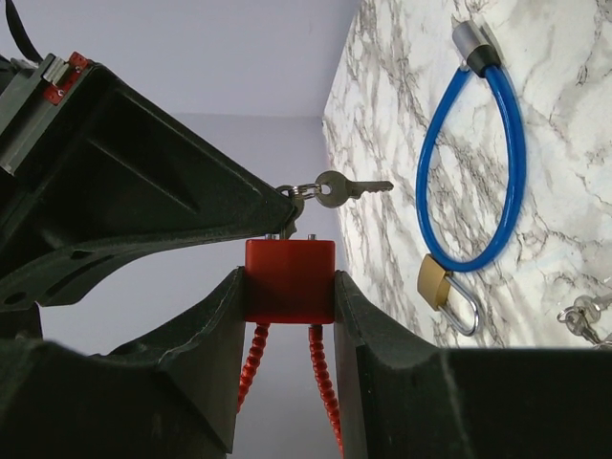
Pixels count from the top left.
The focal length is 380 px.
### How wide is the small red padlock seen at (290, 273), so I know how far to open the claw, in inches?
1.3in

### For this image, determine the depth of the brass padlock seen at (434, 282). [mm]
450mm

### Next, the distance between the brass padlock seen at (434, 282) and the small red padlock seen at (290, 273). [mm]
354mm

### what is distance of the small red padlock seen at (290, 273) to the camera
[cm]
13.6cm

